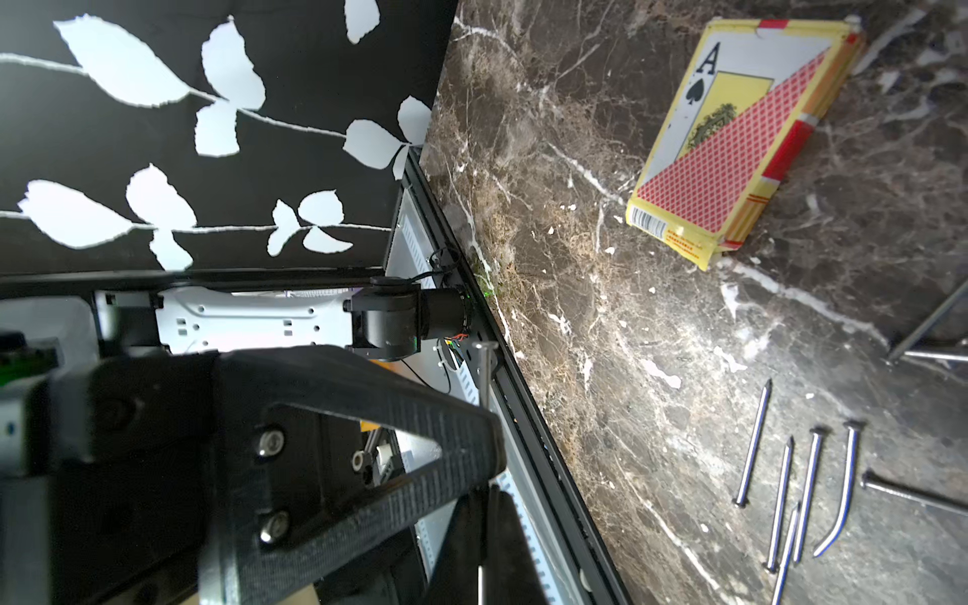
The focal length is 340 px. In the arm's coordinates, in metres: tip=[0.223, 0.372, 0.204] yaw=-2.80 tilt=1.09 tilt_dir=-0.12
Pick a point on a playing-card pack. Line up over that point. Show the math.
Playing-card pack: at (768, 70)
Where the gripper would land: (768, 400)
Gap right in the picture ≈ 0.002 m
Gap up in the picture ≈ 0.155 m
Picture right, in the arm's axes = (cos(yaw), sin(yaw)) = (cos(-2.80), sin(-2.80)) = (-0.942, -0.335)
Picture up, in the arm's axes = (-sin(yaw), cos(yaw)) = (0.335, -0.942)
Move = gap right × picture right + gap up × picture up = 0.002 × (-0.942, -0.335) + 0.155 × (0.335, -0.942) = (0.050, -0.147) m
Target = tip + move = (0.223, 0.372) + (0.050, -0.147) = (0.273, 0.225) m
Length of the move = √(0.050² + (-0.147)²) = 0.155 m
Lined up before the move (within 0.02 m)? 0.155 ≥ 0.02, so no
